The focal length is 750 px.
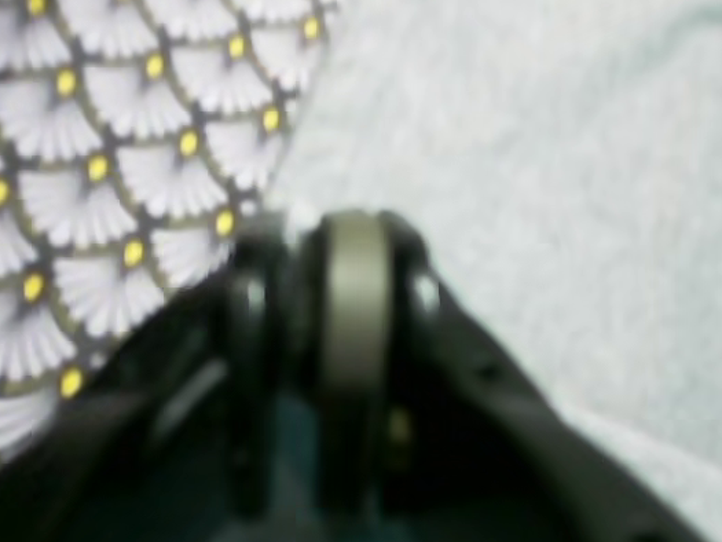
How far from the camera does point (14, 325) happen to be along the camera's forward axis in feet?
0.611

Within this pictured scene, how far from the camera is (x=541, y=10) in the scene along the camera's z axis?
0.287 metres

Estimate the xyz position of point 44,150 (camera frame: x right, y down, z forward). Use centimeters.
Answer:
(-8.9, -3.4, 20.5)

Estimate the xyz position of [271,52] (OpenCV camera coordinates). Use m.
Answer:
(-0.029, -0.070, 0.242)

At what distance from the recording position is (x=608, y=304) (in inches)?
9.77

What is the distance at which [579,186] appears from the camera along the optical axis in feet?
0.861

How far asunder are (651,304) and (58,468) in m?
0.223

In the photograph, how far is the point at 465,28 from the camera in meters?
0.272

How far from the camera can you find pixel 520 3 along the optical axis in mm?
285

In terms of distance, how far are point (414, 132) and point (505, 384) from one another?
0.559ft

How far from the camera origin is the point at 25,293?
0.190m

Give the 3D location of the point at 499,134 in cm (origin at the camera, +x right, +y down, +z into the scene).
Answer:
(4.6, -4.6, 25.9)

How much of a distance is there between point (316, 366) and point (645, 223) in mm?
200

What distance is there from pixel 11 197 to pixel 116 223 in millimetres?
28

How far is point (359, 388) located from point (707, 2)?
0.955 ft

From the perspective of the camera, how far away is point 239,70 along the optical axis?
0.772 feet

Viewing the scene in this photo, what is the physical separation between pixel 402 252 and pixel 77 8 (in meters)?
0.169

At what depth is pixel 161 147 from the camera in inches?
8.56
